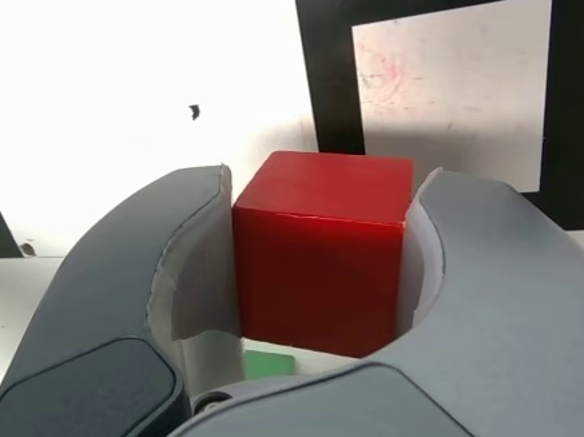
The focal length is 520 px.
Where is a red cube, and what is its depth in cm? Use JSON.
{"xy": [318, 215], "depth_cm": 11.7}
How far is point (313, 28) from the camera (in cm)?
18.4
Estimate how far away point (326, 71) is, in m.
0.191
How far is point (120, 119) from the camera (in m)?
0.224
